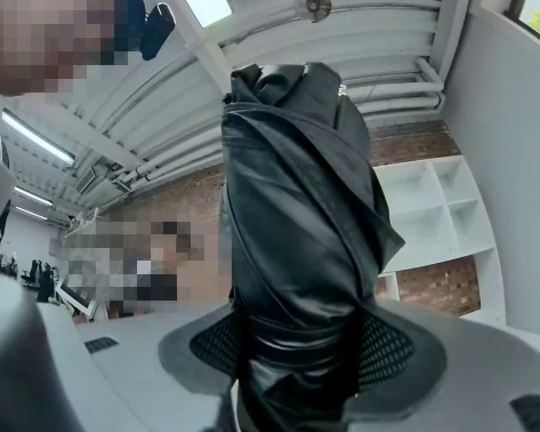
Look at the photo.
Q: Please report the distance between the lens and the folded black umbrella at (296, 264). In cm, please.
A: The depth of the folded black umbrella at (296, 264) is 7.9 cm.
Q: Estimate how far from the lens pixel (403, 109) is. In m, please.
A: The range from the camera to pixel (403, 109) is 1.069 m.
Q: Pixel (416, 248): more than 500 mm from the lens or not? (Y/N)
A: Y
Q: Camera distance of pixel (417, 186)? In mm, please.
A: Looking through the camera, pixel (417, 186) is about 973 mm away.
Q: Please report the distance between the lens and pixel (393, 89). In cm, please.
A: In this image, the depth of pixel (393, 89) is roughly 89.1 cm.
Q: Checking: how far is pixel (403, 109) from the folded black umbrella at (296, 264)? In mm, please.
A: The estimated distance from the folded black umbrella at (296, 264) to pixel (403, 109) is 1787 mm.
